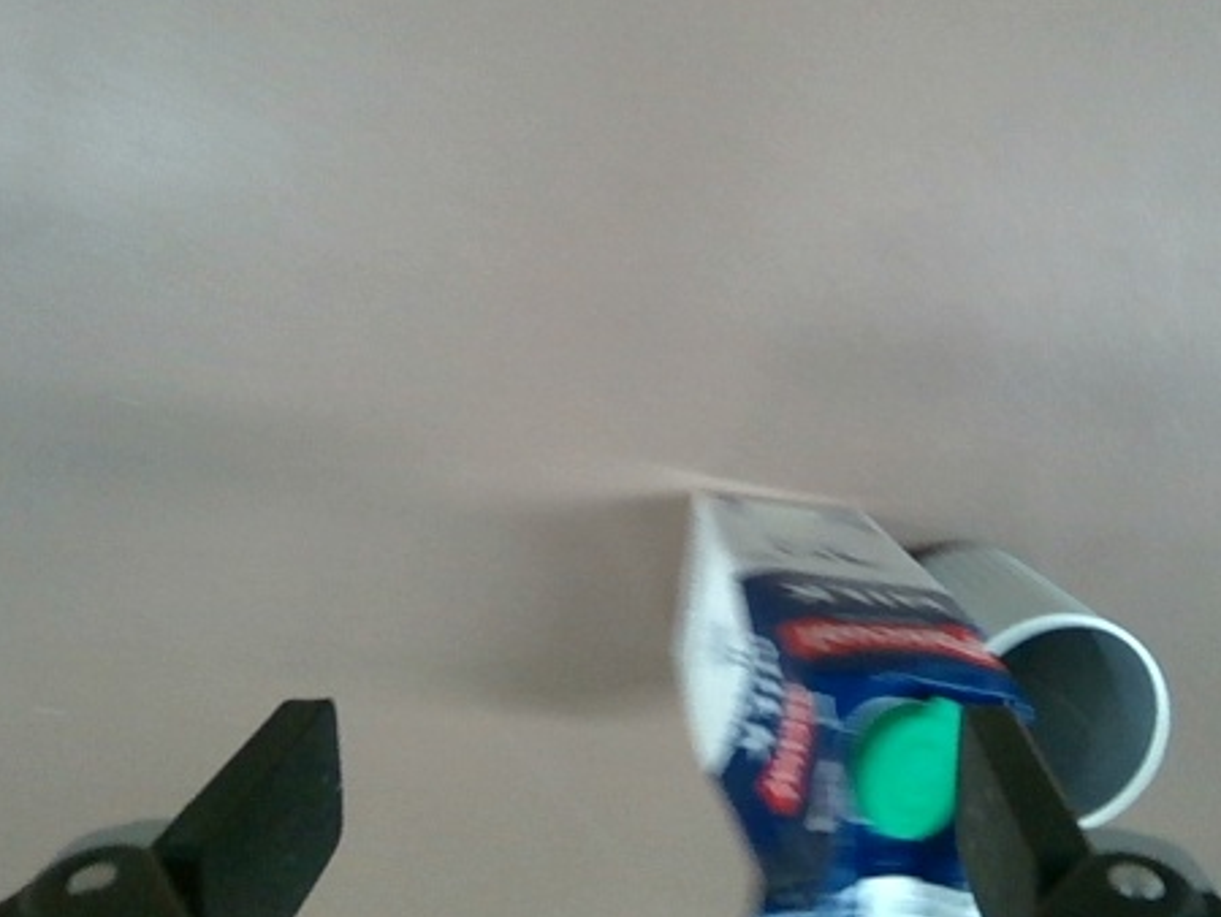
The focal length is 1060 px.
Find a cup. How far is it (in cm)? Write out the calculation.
Location: (1073, 660)
Edges: (1002, 550), (1145, 787)
Size in pixels = sqrt((1145 - 1002)**2 + (787 - 550)**2) = 277 px
True size ~ 10.0 cm
Depth = focal length * true size / size in pixels = 1060 * 10.0 / 277 = 38.3 cm
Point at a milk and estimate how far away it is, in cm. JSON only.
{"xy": [837, 766], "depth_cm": 26.3}
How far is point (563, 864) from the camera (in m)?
0.454
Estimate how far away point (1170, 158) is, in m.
0.445
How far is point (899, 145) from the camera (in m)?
0.431
